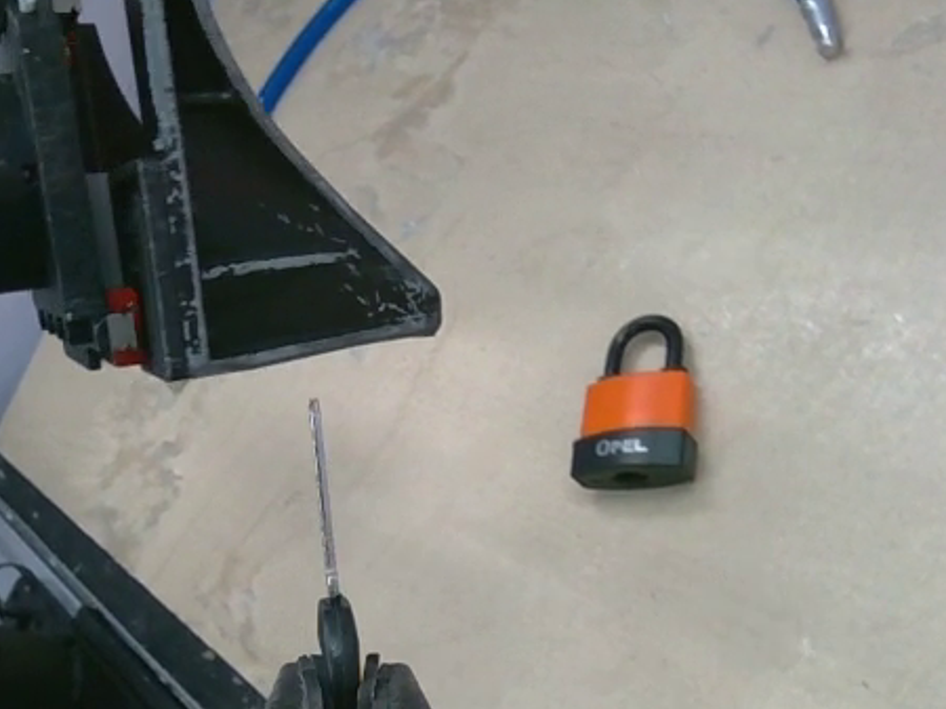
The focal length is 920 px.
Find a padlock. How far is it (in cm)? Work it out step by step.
Position in the image: (635, 438)
Edge pixels: (585, 402), (694, 402)
Apparent span = 694 - 585 = 109 px
True span: about 4.2 cm
Depth = focal length * true span / apparent span = 920 * 4.2 / 109 = 35.4 cm
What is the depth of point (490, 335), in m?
0.43
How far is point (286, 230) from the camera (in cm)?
23.1
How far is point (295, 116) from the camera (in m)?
0.59
